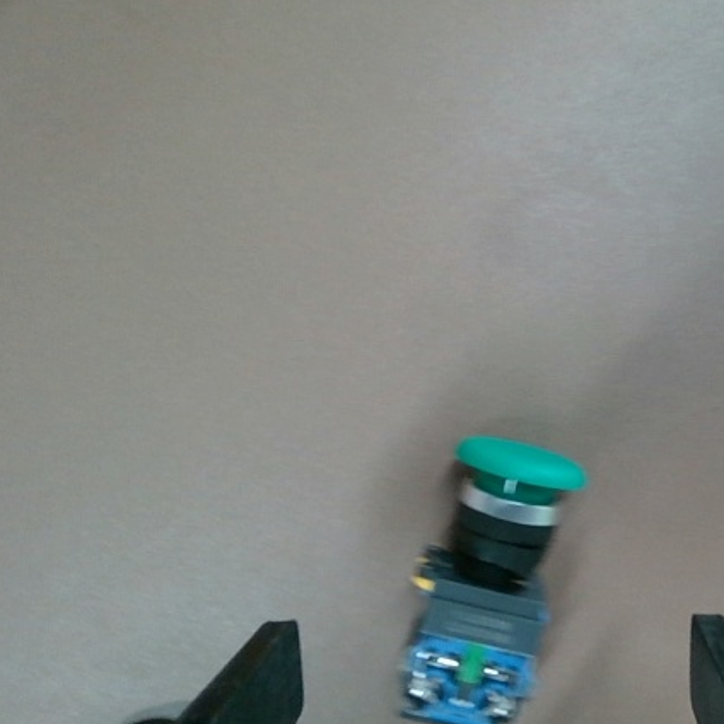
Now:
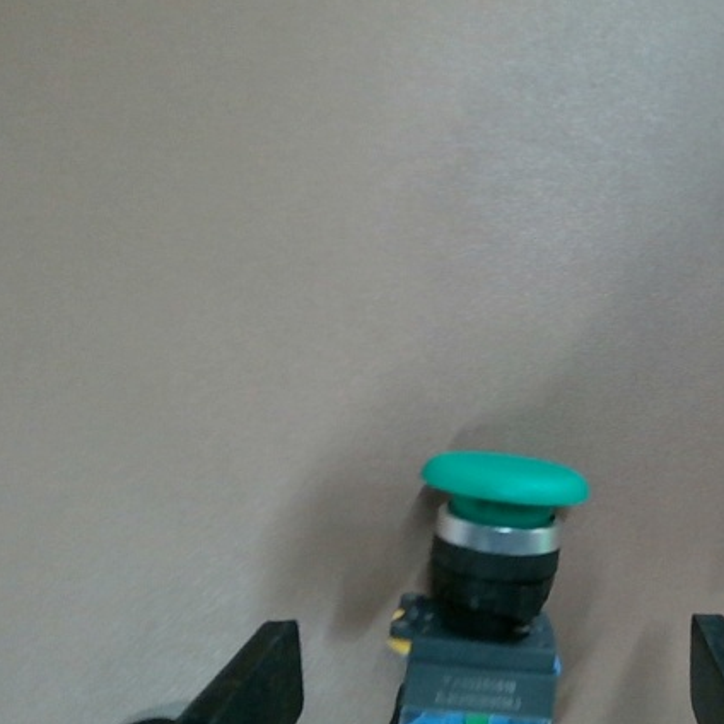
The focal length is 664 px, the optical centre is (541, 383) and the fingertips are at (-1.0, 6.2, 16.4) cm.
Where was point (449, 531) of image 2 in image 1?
[471, 499]
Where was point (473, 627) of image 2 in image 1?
[481, 576]
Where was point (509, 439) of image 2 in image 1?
[526, 432]
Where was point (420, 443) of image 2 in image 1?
[457, 425]
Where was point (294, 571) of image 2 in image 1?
[342, 515]
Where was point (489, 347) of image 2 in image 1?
[519, 354]
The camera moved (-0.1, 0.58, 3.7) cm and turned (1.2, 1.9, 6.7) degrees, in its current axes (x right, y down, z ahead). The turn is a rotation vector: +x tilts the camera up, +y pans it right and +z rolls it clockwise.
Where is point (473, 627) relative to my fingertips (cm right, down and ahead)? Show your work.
Match in image 1: (481, 576)
Lens distortion: small
Without the rotation = (481, 576) rotated by (-1.2, -1.9, -6.7) degrees = (482, 599)
Shift in y = 599 − 627 = -28 px
Pixels from centre = 599 − 383 = 216 px
Depth = (focal length × move down − pixels from centre × move ahead) / shift = (664 × 0.58 − 216 × 3.7) / (-28) = (385.12 − 799.2) / (-28) = -414.08 / (-28) = 14.8 cm
Right of the camera = (x − centre x) × depth / focal length = (473 − 541) × 14.8 / 664 = -1.5 cm
Down from the camera = (y − centre y) × depth / focal length = (627 − 383) × 14.8 / 664 = 5.4 cm
From the fingertips = (right, down, depth) − fingertips = (-1.5, 5.4, 14.8) − (-1.0, 6.2, 16.4) = (-0.5, -0.8, -1.6) cm
Between the fingers? yes
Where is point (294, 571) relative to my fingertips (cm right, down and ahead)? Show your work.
Match in image 1: (342, 515)
Lens distortion: small
Without the rotation = (342, 515) rotated by (-1.2, -1.9, -6.7) degrees = (335, 555)
Shift in x = 335 − 294 = 41 px
Pixels from centre = 335 − 541 = -206 px
Depth = (focal length × move right − pixels from centre × move ahead) / shift = (664 × (-0.1) − (-206) × 3.7) / 41 = (-66.4 − (-762.2)) / 41 = 695.8 / 41 = 17.0 cm
Right of the camera = (x − centre x) × depth / focal length = (294 − 541) × 17.0 / 664 = -6.3 cm
Down from the camera = (y − centre y) × depth / focal length = (571 − 383) × 17.0 / 664 = 4.8 cm
From the fingertips = (right, down, depth) − fingertips = (-6.3, 4.8, 17.0) − (-1.0, 6.2, 16.4) = (-5.3, -1.4, 0.6) cm
Between the fingers? no
